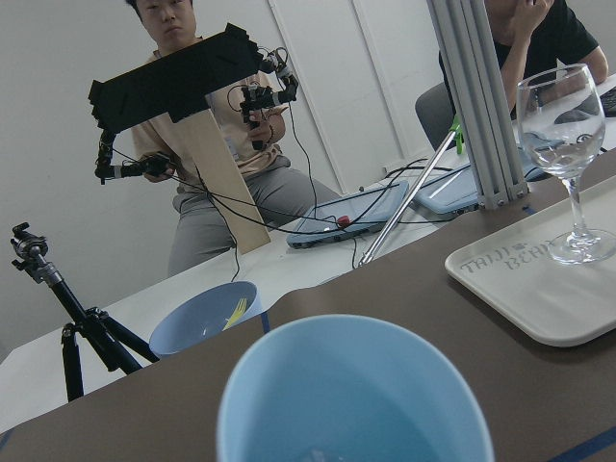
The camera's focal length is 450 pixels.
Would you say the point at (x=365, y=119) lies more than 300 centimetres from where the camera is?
No

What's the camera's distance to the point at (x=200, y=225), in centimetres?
152.6 centimetres

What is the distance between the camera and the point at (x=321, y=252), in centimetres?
103.8 centimetres

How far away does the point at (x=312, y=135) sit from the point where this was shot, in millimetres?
2538 millimetres

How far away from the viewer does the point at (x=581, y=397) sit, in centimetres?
33.6 centimetres

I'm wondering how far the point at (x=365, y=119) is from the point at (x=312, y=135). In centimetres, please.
32.4 centimetres

